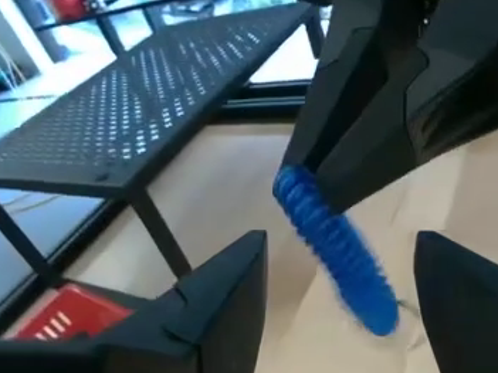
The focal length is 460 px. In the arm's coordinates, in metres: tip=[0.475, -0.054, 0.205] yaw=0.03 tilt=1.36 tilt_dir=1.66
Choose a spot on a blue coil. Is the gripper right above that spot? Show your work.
Blue coil: pixel (324, 226)
Where the gripper would land: (347, 275)
Error right in the image ≈ -0.003 m
Error up in the image ≈ 0.008 m
Image right, in the arm's axes = (cos(yaw), sin(yaw)) = (cos(0.03), sin(0.03)) = (1.000, 0.030)
Image up, in the arm's axes = (-sin(yaw), cos(yaw)) = (-0.030, 1.000)
Move = error right × image right + error up × image up = -0.003 × (1.000, 0.030) + 0.008 × (-0.030, 1.000) = (-0.003, 0.008) m
Target = tip + move = (0.475, -0.054) + (-0.003, 0.008) = (0.472, -0.046) m
Length of the move = √((-0.003)² + 0.008²) = 0.009 m
Lined up (within 0.02 m)? 0.009 < 0.02, so yes
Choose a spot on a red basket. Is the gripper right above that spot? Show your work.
Red basket: pixel (81, 314)
Where the gripper would land: (347, 275)
Error right in the image ≈ -0.244 m
Error up in the image ≈ 0.174 m (as if seen from straight overhead; perspective puts the point's pixel below the landing spot)
Image right, in the arm's axes = (cos(yaw), sin(yaw)) = (cos(0.03), sin(0.03)) = (1.000, 0.030)
Image up, in the arm's axes = (-sin(yaw), cos(yaw)) = (-0.030, 1.000)
Move = error right × image right + error up × image up = -0.244 × (1.000, 0.030) + 0.174 × (-0.030, 1.000) = (-0.249, 0.167) m
Target = tip + move = (0.475, -0.054) + (-0.249, 0.167) = (0.226, 0.113) m
Length of the move = √((-0.249)² + 0.167²) = 0.300 m
Lined up (within 0.02 m)? 0.300 ≥ 0.02, so no
